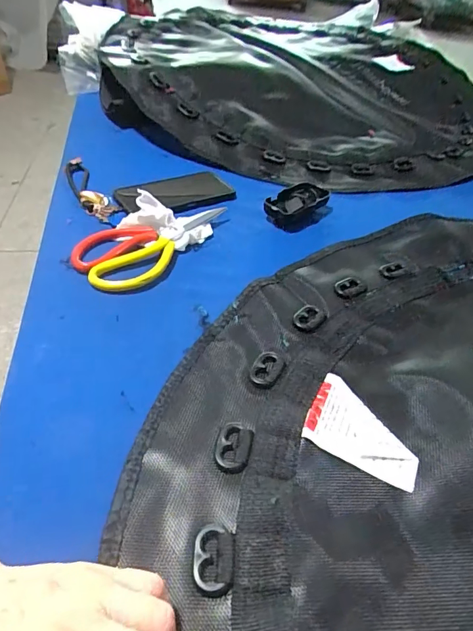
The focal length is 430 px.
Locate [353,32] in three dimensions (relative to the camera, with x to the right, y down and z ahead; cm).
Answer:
(33.0, -80.1, 122.9)

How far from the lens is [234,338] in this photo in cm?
42.7

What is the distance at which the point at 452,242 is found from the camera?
579 mm

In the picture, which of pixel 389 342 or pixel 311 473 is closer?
pixel 311 473

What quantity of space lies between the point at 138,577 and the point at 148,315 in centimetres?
25.3

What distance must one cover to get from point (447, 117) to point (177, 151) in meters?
0.64

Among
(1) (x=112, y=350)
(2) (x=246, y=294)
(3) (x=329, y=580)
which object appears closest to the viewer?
(3) (x=329, y=580)

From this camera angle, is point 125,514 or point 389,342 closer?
point 125,514

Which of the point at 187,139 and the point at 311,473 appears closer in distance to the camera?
the point at 311,473

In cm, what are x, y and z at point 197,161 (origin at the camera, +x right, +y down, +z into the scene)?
(-6.8, -26.8, 75.4)

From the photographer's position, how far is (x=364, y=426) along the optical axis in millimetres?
368

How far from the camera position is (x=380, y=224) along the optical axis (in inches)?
24.93

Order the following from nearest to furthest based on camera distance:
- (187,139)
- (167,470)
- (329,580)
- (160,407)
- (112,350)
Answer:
(329,580), (167,470), (160,407), (112,350), (187,139)

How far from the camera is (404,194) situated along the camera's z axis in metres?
0.71

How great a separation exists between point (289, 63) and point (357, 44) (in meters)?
0.31

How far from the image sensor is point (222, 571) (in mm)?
276

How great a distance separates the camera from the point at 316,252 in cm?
55.9

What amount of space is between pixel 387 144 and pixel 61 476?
79.7 centimetres

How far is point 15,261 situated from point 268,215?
1.39 meters

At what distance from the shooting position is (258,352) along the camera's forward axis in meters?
0.41

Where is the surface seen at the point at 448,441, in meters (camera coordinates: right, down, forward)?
(0.173, 0.103, 0.355)

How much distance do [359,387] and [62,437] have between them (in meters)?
0.26

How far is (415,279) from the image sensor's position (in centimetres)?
52.2
